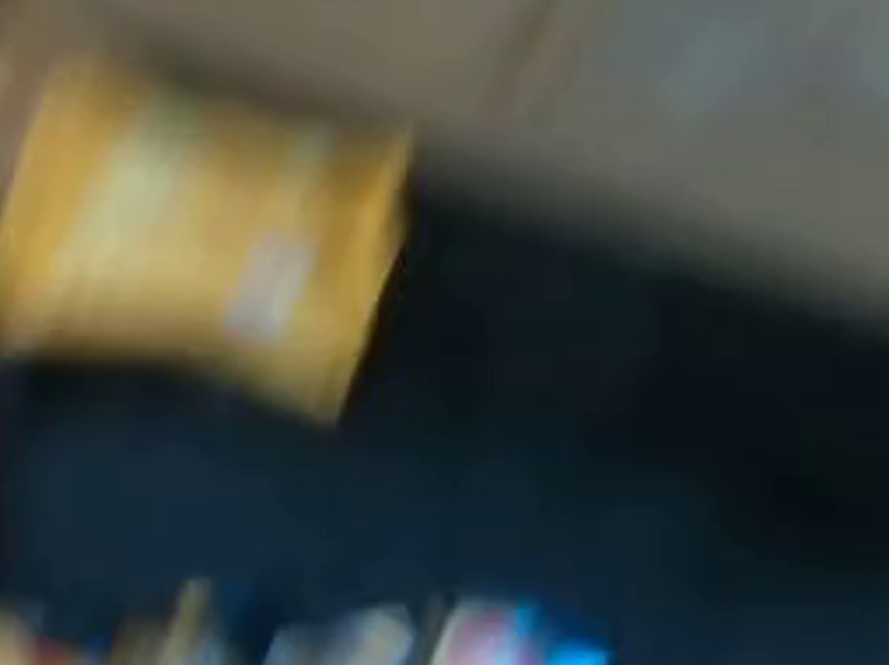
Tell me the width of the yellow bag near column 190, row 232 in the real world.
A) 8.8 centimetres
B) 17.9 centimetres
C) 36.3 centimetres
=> A) 8.8 centimetres
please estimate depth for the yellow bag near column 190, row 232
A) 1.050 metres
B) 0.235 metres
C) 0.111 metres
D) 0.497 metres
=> D) 0.497 metres
